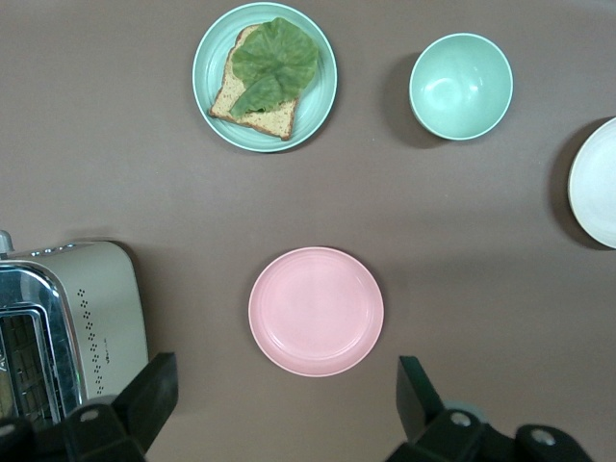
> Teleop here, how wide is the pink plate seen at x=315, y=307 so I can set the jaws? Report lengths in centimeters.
Close to 20.1 centimeters.
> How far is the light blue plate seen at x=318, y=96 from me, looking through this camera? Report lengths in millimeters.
Maybe 525 millimeters.
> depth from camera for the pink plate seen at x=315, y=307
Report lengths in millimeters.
The pink plate seen at x=315, y=307 sits about 569 millimeters away.
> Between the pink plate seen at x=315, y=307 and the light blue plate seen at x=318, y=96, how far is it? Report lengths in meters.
About 0.308 meters, straight-line.
